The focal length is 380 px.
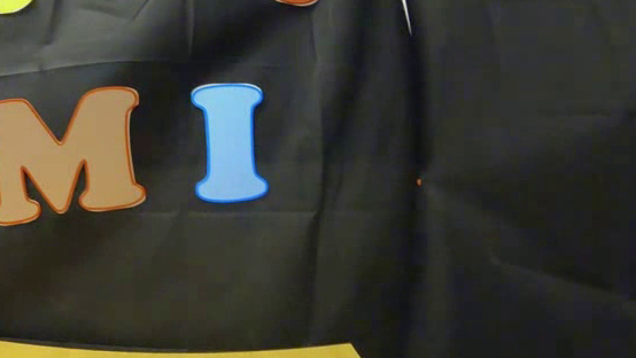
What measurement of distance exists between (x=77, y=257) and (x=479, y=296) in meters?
0.918

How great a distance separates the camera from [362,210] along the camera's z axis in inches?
35.45

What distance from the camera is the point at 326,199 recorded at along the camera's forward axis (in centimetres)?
87.9

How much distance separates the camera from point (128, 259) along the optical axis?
0.722 m

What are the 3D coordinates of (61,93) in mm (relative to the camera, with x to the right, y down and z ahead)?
(-536, -249, 686)

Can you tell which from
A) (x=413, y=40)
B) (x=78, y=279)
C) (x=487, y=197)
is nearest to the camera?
(x=78, y=279)

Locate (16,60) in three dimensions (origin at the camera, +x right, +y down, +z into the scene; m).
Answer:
(-0.655, -0.374, 0.651)

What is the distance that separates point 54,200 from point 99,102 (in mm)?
265

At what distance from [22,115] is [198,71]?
414mm

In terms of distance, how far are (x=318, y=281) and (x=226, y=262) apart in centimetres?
22.4

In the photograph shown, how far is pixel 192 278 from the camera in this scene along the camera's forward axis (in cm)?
76.6

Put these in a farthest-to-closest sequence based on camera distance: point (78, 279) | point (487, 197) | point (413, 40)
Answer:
point (413, 40), point (487, 197), point (78, 279)

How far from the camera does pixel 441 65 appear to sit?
943 millimetres

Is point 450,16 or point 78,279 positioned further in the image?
point 450,16

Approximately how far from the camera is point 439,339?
854 millimetres

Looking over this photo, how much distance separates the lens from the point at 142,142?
75.0cm

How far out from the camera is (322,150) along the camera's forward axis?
87.7cm

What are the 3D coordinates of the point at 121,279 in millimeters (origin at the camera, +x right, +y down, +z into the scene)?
(-422, 241, 712)

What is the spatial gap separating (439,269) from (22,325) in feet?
3.393

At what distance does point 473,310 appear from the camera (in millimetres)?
792

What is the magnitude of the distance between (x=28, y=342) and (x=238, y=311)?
52.8 centimetres

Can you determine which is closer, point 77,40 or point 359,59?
point 77,40
